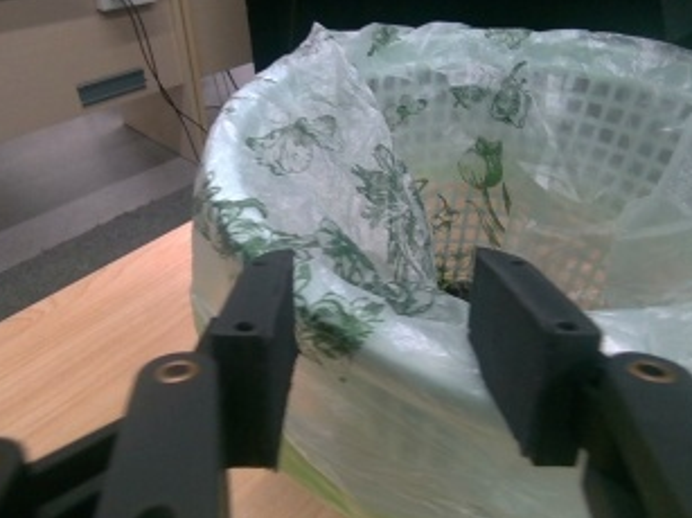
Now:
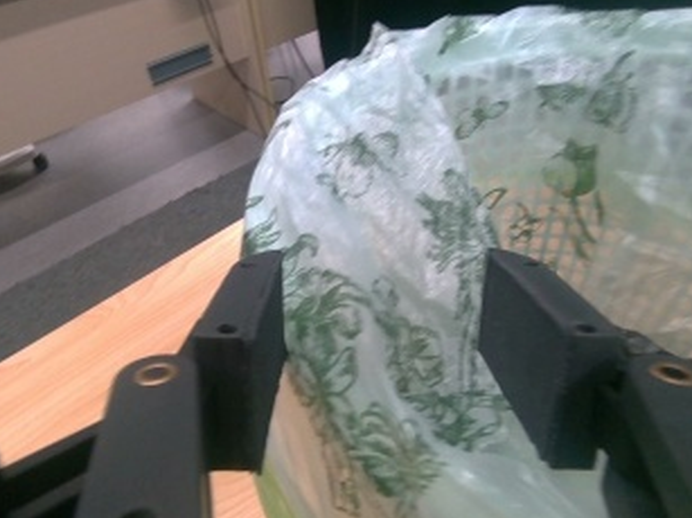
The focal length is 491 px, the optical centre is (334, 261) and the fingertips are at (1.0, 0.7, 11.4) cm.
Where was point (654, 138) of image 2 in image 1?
[546, 133]
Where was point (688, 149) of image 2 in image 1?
[573, 146]
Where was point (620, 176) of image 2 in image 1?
[521, 166]
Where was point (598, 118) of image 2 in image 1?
[501, 116]
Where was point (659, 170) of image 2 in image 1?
[551, 161]
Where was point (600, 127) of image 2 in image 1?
[503, 124]
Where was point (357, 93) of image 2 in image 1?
[299, 82]
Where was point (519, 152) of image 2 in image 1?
[438, 146]
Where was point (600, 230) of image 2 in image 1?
[508, 220]
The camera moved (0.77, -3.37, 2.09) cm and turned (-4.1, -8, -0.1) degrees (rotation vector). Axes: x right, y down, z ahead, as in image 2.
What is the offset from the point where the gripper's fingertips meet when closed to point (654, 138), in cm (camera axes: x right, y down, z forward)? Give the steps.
Match in image 1: (546, 133)
Lens distortion: small
Corrected for the turn = (546, 133) rotated by (4.1, 8, 0.1) degrees = (640, 84)
Shift in y = 84 - 138 = -54 px
Pixels from centre = 84 - 261 = -177 px
Depth = (focal length × move down - pixels from centre × move ahead) / shift = (491 × (-3.37) - (-177) × 2.09) / (-54) = (-1654.67 - (-369.93)) / (-54) = -1284.74 / (-54) = 23.8 cm
Right of the camera ≈ 15.7 cm
Down from the camera ≈ -6.0 cm
Offset = (right, down, depth) - fingertips = (15.7, -6.0, 23.8) - (1.0, 0.7, 11.4) = (14.7, -6.7, 12.4) cm
Between the fingers? no
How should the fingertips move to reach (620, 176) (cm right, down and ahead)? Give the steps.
Match in image 1: (521, 166)
Lens distortion: small
Corrected for the turn = (521, 166) rotated by (4.1, 8, 0.1) degrees = (609, 122)
Shift in y = 122 - 176 = -54 px
Pixels from centre = 122 - 261 = -139 px
Depth = (focal length × move down - pixels from centre × move ahead) / shift = (491 × (-3.37) - (-139) × 2.09) / (-54) = (-1654.67 - (-290.51)) / (-54) = -1364.16 / (-54) = 25.3 cm
Right of the camera = (x - centre x) × depth / focal length = (620 - 334) × 25.3 / 491 = 14.7 cm
Down from the camera = (y - centre y) × depth / focal length = (176 - 261) × 25.3 / 491 = -4.4 cm
Offset = (right, down, depth) - fingertips = (14.7, -4.4, 25.3) - (1.0, 0.7, 11.4) = (13.7, -5.1, 13.9) cm
Between the fingers? no
